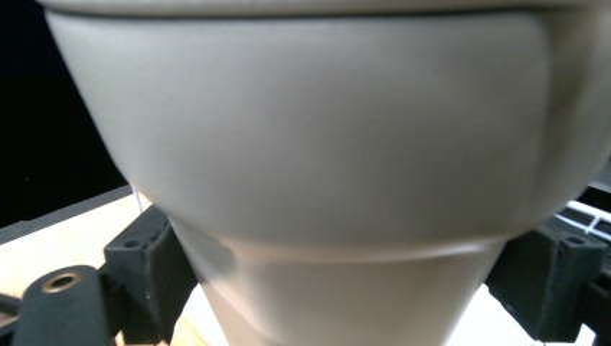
**What's the depth of pixel (x=111, y=227) in this frame (mm)? Don't use digits.**
five hundred three millimetres

**How far off is pixel (x=36, y=234) from whoever took this picture (mm)? Don't use digits.**
four hundred eighty-one millimetres

**Find the distance between pixel (x=23, y=270) and the camera. Use mm. Don't use digits.**
four hundred twenty-six millimetres

**What's the z-distance of pixel (x=29, y=241) from the camera (mm)? Don't use digits.**
four hundred sixty-seven millimetres

